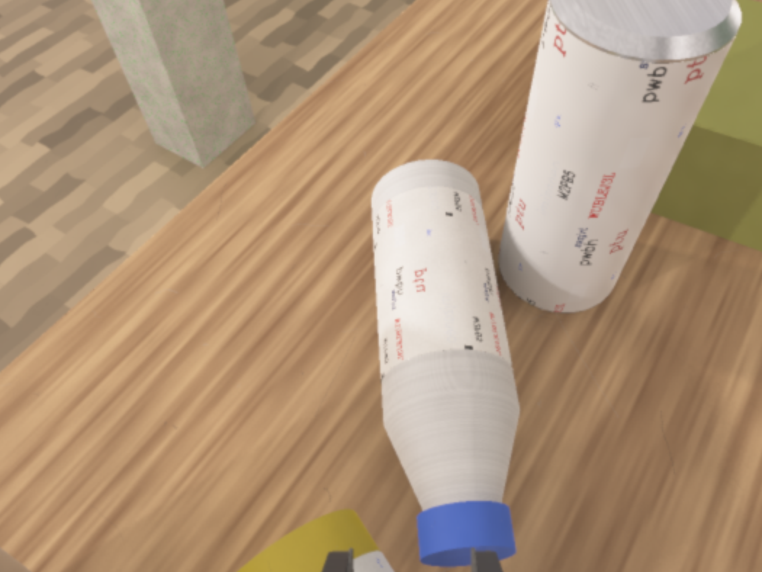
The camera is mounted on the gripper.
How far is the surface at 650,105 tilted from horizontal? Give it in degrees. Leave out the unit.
90

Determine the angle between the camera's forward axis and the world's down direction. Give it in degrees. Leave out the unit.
34

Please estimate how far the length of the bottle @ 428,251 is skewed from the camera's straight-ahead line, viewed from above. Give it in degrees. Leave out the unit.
0

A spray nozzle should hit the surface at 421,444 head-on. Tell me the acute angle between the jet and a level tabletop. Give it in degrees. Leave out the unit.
45

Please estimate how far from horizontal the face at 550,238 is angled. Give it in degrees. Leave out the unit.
90

